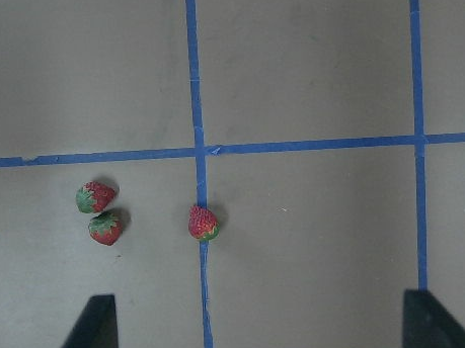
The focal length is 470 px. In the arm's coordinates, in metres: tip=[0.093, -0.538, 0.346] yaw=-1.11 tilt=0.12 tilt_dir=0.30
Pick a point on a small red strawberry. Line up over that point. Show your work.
Small red strawberry: pixel (203, 224)
Spot straight below the gripper: (230, 191)
Error right in the picture ~ -0.029 m
Error up in the picture ~ -0.030 m
Picture right, in the arm's axes = (cos(yaw), sin(yaw)) = (cos(-1.11), sin(-1.11)) = (0.445, -0.896)
Picture up, in the arm's axes = (-sin(yaw), cos(yaw)) = (0.896, 0.445)
Move = error right * picture right + error up * picture up = -0.029 * (0.445, -0.896) + (-0.030) * (0.896, 0.445) = (-0.040, 0.013) m
New position = tip + move = (0.093, -0.538) + (-0.040, 0.013) = (0.053, -0.525) m
Length of the move = sqrt((-0.040)**2 + 0.013**2) = 0.042 m
Lined up already (within 0.02 m)? 0.042 >= 0.02, so no
